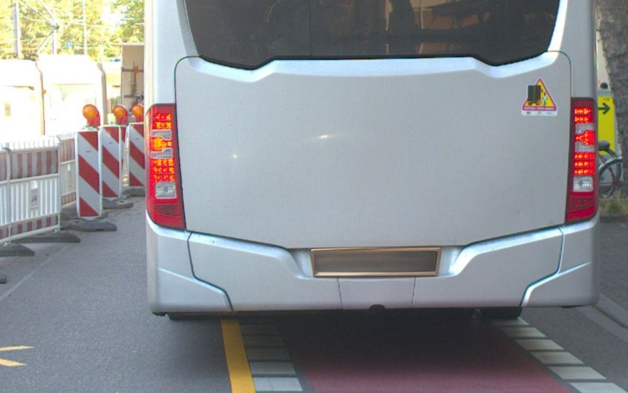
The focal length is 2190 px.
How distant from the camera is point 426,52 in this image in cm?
1157

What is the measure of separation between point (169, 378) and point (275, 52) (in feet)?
6.18

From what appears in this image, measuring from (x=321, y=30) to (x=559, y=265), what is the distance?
5.83 feet

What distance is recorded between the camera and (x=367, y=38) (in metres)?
11.6

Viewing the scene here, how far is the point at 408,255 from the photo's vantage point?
11.6 m

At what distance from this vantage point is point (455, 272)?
38.2 ft

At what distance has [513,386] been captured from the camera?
39.2ft

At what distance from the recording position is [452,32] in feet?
38.0

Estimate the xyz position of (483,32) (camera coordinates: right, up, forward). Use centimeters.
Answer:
(89, 86, 1157)

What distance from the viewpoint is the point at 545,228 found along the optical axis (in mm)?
11660

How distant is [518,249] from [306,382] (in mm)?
1382

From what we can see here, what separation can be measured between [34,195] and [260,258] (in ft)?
35.1

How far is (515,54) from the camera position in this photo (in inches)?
455

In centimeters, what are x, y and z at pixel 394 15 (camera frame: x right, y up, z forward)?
(42, 95, 1155)

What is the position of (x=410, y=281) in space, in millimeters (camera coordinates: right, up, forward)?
(502, -437, 11458)

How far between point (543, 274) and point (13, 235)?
789 cm

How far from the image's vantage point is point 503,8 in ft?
37.9

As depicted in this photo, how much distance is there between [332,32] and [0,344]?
3467 mm
